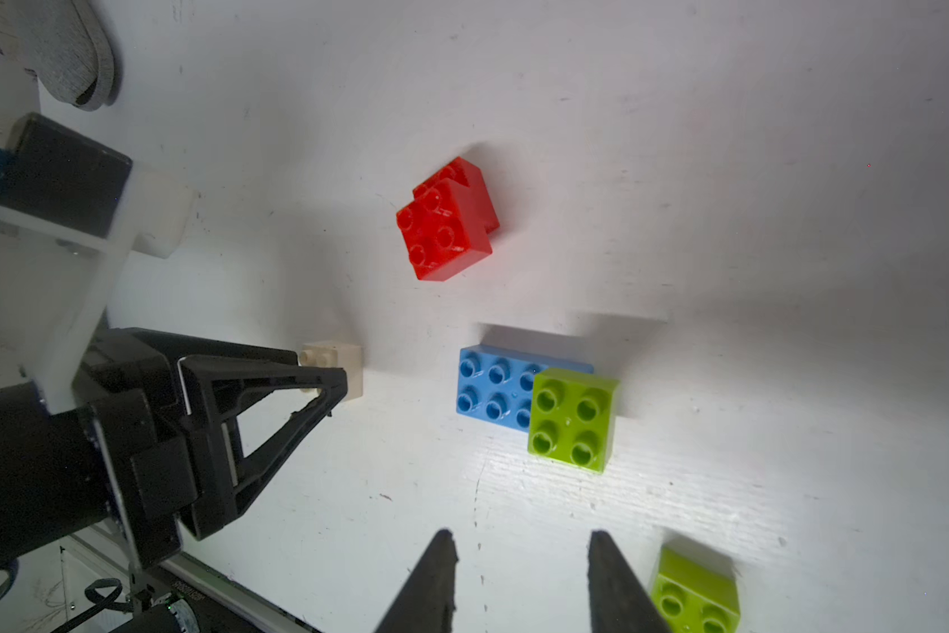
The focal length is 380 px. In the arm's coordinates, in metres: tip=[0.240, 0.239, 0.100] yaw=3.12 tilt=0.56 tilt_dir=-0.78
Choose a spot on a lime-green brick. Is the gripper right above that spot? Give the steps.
Lime-green brick: at (570, 433)
Spot straight below the gripper: (574, 466)
Error right in the image: about -0.002 m
Error up in the image: about 0.011 m
Image right, in the arm's axes = (cos(yaw), sin(yaw)) = (cos(3.12), sin(3.12)) = (-1.000, 0.022)
Image up, in the arm's axes = (-sin(yaw), cos(yaw)) = (-0.022, -1.000)
Move = error right * image right + error up * image up = -0.002 * (-1.000, 0.022) + 0.011 * (-0.022, -1.000) = (0.002, -0.011) m
Target = tip + move = (0.240, 0.239) + (0.002, -0.011) = (0.242, 0.228) m
Distance to move = sqrt(0.002^2 + (-0.011)^2) = 0.011 m
Lined up (within 0.02 m)? 0.011 < 0.02, so yes
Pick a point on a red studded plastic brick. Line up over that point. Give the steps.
Red studded plastic brick: at (446, 222)
Spot straight below the gripper: (574, 466)
Error right in the image: about -0.058 m
Error up in the image: about 0.090 m
Image right, in the arm's axes = (cos(yaw), sin(yaw)) = (cos(3.12), sin(3.12)) = (-1.000, 0.022)
Image up, in the arm's axes = (-sin(yaw), cos(yaw)) = (-0.022, -1.000)
Move = error right * image right + error up * image up = -0.058 * (-1.000, 0.022) + 0.090 * (-0.022, -1.000) = (0.056, -0.091) m
Target = tip + move = (0.240, 0.239) + (0.056, -0.091) = (0.296, 0.148) m
Distance to move = sqrt(0.056^2 + (-0.091)^2) = 0.107 m
Lined up before moving (within 0.02 m)? 0.107 >= 0.02, so no
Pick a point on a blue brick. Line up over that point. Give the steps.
Blue brick: at (495, 384)
Spot straight below the gripper: (574, 466)
Error right in the image: about -0.041 m
Error up in the image: about 0.023 m
Image right, in the arm's axes = (cos(yaw), sin(yaw)) = (cos(3.12), sin(3.12)) = (-1.000, 0.022)
Image up, in the arm's axes = (-sin(yaw), cos(yaw)) = (-0.022, -1.000)
Move = error right * image right + error up * image up = -0.041 * (-1.000, 0.022) + 0.023 * (-0.022, -1.000) = (0.040, -0.024) m
Target = tip + move = (0.240, 0.239) + (0.040, -0.024) = (0.280, 0.215) m
Distance to move = sqrt(0.040^2 + (-0.024)^2) = 0.047 m
Lined up before moving (within 0.02 m)? 0.047 >= 0.02, so no
